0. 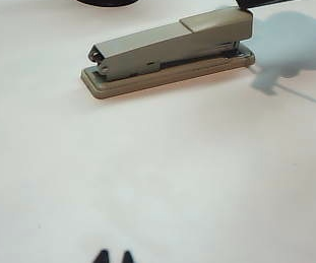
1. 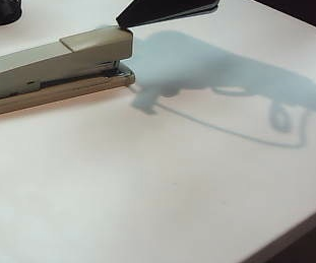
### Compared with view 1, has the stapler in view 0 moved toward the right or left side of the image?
right

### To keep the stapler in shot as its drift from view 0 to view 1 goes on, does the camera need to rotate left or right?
left

